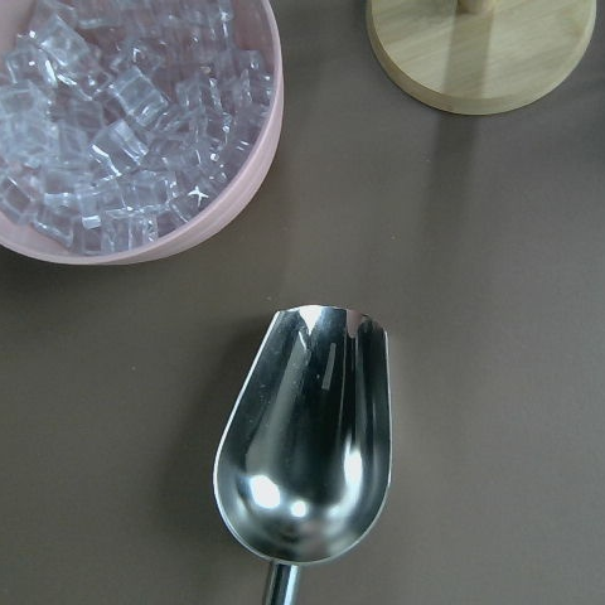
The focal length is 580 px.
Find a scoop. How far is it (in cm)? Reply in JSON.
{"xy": [306, 441], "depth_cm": 33.5}
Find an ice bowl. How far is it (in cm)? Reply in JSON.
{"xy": [122, 238], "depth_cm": 32.3}
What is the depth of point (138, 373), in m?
0.375
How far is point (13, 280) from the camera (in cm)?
39.4
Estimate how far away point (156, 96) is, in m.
0.350
